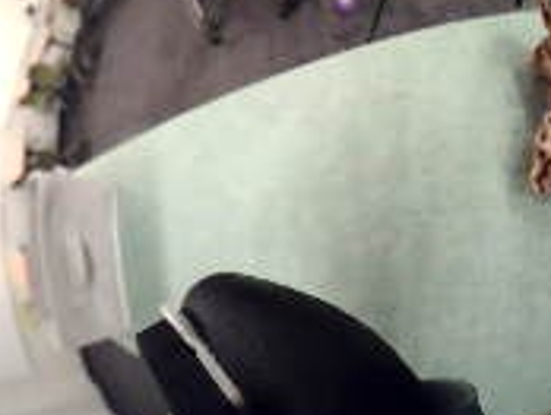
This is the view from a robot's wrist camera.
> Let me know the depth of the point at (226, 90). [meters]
around 1.072 m
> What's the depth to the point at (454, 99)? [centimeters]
around 20.7 cm
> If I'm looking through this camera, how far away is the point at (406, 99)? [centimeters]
around 22.7 cm
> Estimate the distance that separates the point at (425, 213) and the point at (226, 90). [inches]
around 42.5 in
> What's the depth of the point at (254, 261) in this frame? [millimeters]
around 316 mm
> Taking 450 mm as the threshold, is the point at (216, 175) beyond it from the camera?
no
